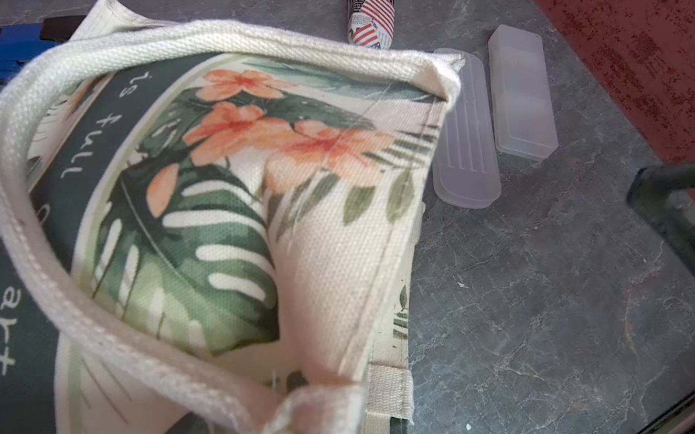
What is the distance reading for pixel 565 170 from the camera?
49.7cm

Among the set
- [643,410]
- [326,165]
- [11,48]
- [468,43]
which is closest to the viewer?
[326,165]

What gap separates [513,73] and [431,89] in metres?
0.434

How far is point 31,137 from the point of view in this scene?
0.475ft

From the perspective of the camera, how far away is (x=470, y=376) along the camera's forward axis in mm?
344

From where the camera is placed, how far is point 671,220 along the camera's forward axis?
0.540 ft

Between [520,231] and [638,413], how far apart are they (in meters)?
0.200

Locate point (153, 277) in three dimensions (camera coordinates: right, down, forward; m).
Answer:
(-0.060, 0.017, 0.103)

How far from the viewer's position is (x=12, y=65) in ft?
1.095

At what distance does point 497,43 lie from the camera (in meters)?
0.539

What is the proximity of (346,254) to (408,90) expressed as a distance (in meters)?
0.083

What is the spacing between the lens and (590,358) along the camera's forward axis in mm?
386

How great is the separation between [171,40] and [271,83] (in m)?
0.060

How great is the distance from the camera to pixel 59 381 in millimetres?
96

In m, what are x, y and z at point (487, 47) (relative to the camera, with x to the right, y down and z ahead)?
(0.205, -0.235, 0.564)

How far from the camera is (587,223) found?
467 millimetres

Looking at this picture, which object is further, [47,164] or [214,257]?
[47,164]

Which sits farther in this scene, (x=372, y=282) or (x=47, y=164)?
(x=47, y=164)

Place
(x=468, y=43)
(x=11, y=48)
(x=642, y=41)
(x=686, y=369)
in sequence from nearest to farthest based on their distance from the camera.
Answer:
(x=11, y=48) → (x=686, y=369) → (x=468, y=43) → (x=642, y=41)

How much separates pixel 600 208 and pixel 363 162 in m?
0.484

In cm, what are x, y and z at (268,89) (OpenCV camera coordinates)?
(-3.3, -4.9, 14.5)

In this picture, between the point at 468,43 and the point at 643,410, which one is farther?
the point at 468,43

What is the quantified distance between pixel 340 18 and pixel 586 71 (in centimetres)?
39.0
